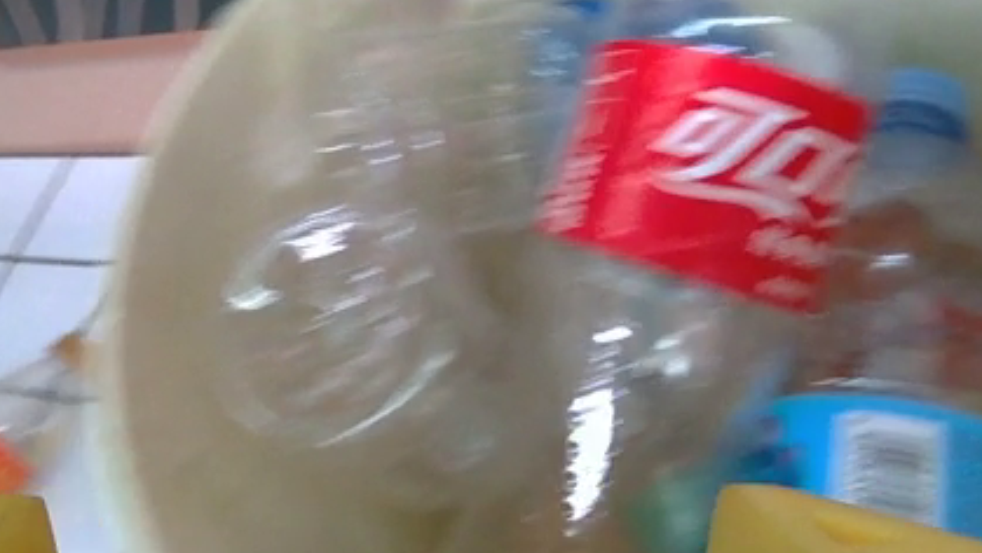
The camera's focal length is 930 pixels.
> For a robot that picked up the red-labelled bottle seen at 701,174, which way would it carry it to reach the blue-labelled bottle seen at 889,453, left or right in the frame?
Right.
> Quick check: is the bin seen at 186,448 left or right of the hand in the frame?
Left.
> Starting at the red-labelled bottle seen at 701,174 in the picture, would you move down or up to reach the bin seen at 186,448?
Down.
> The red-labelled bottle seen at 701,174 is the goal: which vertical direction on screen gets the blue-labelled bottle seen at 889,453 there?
Up.
